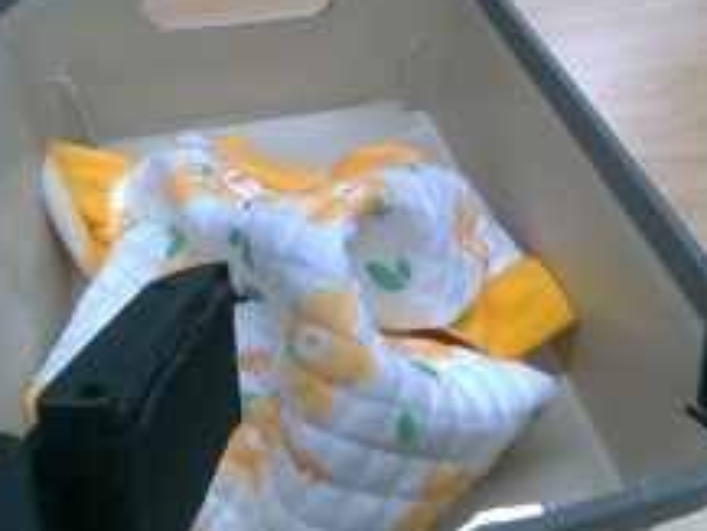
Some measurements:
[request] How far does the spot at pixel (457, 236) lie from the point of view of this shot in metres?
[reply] Around 0.224m.
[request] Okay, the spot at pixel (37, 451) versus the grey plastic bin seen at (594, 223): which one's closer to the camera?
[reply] The spot at pixel (37, 451).
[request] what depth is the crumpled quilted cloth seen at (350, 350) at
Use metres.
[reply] Around 0.170m.
